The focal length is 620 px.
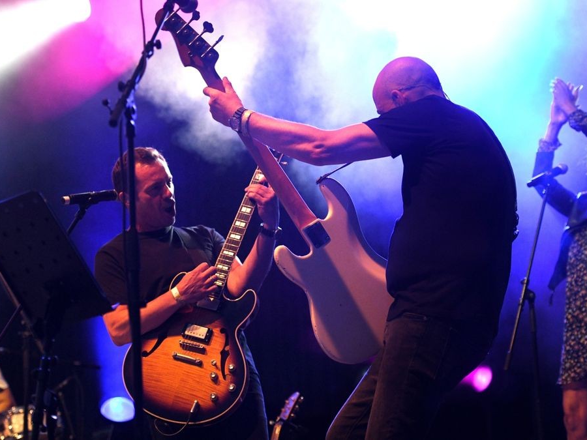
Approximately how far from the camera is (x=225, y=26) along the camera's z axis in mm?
5940

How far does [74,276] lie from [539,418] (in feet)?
10.5

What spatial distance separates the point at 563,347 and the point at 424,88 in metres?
2.66

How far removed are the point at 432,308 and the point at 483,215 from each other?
43cm

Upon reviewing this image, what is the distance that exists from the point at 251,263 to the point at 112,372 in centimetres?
362

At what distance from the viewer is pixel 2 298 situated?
7.15m

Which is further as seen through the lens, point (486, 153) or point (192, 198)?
point (192, 198)

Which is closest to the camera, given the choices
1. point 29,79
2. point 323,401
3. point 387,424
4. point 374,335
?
point 387,424

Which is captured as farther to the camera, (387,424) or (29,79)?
(29,79)

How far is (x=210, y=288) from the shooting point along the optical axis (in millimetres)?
3215

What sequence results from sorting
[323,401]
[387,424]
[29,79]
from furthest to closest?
[29,79] > [323,401] > [387,424]

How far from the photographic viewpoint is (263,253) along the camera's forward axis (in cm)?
346

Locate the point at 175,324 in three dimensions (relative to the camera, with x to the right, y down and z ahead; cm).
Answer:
(-62, 56, 331)

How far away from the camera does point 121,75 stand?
640cm

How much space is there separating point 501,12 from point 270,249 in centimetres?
388

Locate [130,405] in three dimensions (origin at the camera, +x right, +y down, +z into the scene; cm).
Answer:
(-160, 183, 614)

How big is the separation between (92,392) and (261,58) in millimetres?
3839

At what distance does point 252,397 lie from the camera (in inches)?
127

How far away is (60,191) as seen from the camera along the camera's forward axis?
6.64 metres

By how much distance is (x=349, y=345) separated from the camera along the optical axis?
2971mm

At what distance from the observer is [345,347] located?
2.97 metres

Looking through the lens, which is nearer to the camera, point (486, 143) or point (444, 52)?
point (486, 143)

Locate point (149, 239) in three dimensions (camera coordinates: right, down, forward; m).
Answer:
(-0.81, 0.11, 3.52)
